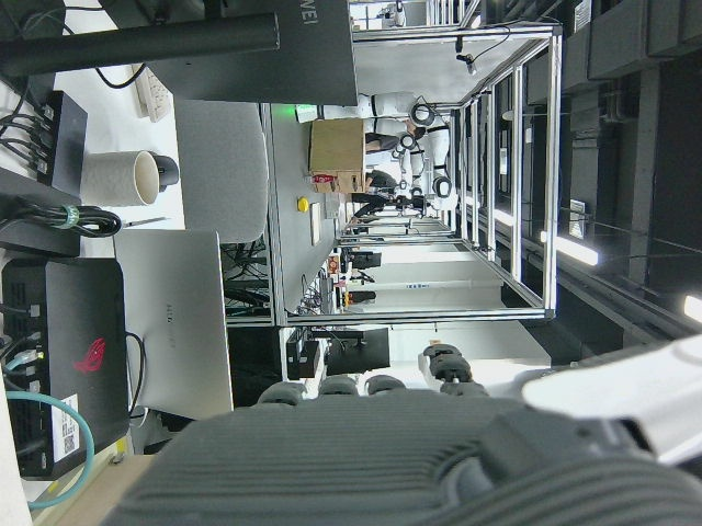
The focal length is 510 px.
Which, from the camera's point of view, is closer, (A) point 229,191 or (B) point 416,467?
(B) point 416,467

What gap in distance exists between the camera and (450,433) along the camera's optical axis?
100mm

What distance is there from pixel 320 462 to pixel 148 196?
77.9cm

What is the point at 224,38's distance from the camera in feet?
1.923

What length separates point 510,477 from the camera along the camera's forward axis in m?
0.078

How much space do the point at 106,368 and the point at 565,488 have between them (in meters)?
0.787

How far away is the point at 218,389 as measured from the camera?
2.859 feet

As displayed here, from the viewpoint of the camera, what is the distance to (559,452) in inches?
3.14

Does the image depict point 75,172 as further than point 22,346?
Yes

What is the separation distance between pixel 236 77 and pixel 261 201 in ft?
1.468

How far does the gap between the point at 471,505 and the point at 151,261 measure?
2.784 ft

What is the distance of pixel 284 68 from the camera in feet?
2.447

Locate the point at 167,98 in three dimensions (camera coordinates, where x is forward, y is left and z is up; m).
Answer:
(1.003, 0.365, 0.333)

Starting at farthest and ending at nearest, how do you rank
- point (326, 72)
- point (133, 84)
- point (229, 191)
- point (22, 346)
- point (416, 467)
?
1. point (229, 191)
2. point (133, 84)
3. point (326, 72)
4. point (22, 346)
5. point (416, 467)

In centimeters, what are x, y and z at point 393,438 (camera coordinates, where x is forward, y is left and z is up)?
(9.9, -0.8, -3.3)

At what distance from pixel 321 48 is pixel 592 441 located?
70.2 centimetres

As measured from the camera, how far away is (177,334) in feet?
2.840

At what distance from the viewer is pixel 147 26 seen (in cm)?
60.3

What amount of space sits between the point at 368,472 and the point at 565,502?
0.112 feet

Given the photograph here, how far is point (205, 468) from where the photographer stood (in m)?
0.094

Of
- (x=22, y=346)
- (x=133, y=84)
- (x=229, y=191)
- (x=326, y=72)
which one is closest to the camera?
(x=22, y=346)

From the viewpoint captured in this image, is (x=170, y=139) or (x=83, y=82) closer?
(x=83, y=82)

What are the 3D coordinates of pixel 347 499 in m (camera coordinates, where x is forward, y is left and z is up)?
(0.084, 0.001, -0.038)
